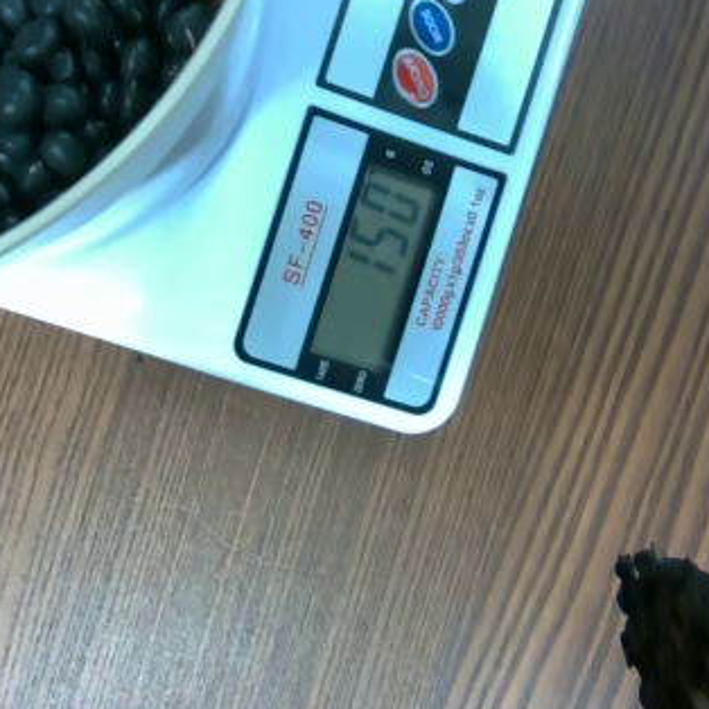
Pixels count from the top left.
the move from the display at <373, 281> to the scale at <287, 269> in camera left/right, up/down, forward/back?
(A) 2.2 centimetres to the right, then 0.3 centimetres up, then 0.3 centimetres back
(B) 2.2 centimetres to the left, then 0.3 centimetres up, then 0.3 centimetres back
B
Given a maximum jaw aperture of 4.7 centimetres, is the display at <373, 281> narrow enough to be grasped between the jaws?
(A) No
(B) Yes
B
